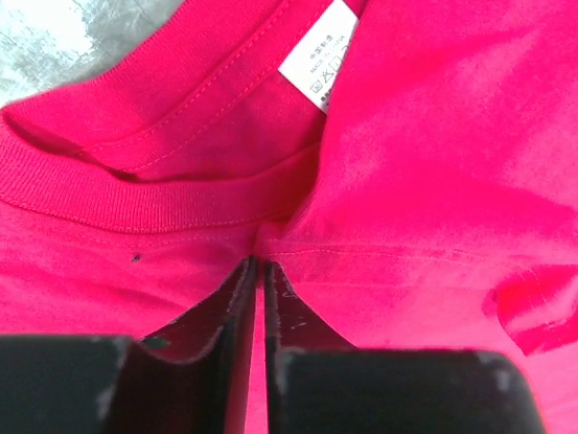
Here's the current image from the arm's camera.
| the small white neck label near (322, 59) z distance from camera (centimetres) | 12 |
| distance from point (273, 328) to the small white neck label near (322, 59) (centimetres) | 8 |
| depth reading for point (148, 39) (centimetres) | 10 |
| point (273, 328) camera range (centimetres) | 9 |
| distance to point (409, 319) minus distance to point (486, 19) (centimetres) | 9 |
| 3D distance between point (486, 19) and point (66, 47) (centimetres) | 12 |
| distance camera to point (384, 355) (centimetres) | 3 |
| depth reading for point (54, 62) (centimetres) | 10 |
